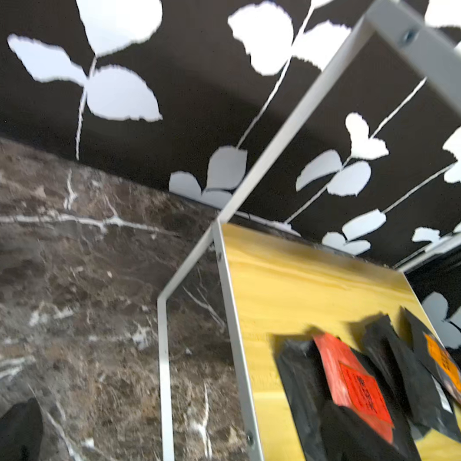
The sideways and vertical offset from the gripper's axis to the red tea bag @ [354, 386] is 12.3 centimetres right and 9.6 centimetres down.
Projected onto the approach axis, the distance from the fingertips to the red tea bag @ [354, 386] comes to 9.2 centimetres.
